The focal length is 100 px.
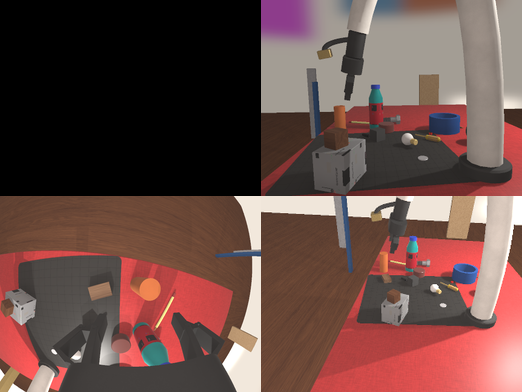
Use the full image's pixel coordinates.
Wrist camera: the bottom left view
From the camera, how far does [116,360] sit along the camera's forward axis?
265 millimetres

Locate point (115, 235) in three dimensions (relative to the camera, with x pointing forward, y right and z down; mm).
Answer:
(889, -151, -577)

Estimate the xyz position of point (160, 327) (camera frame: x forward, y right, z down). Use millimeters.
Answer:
(269, 85, 93)

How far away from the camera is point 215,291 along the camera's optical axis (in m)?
0.29

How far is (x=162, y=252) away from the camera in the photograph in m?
1.01

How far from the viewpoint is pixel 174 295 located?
250 mm

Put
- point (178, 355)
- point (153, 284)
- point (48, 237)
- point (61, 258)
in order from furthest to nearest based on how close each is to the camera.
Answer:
point (48, 237) > point (178, 355) > point (61, 258) > point (153, 284)

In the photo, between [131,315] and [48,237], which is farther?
[48,237]

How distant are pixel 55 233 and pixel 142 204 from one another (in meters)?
1.01

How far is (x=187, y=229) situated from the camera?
3.290 ft

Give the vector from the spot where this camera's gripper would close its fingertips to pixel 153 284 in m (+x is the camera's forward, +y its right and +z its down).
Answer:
(0.035, 0.024, -0.046)

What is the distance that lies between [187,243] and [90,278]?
1.29 m

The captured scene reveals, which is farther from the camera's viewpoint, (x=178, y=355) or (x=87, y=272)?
(x=178, y=355)

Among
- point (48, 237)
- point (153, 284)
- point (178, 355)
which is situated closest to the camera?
point (153, 284)

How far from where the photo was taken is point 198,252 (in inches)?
42.91

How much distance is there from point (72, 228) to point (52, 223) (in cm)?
29.8

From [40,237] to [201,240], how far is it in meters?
2.07

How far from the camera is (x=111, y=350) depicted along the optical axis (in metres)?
0.26

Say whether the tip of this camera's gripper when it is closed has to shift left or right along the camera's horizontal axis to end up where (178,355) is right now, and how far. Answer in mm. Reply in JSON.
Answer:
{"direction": "right", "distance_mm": 175}

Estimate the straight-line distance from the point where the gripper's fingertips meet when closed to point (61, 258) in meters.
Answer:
0.22

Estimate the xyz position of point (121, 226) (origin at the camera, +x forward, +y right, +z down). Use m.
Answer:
(0.879, -0.093, -0.689)

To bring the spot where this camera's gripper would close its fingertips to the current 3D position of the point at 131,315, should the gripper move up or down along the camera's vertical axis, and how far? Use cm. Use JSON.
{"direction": "down", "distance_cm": 2.1}

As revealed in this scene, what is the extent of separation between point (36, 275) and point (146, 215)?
1165 mm

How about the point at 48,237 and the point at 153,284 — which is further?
the point at 48,237

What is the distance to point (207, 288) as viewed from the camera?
0.921ft

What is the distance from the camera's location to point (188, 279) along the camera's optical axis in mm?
258

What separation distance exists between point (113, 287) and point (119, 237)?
86.6 cm
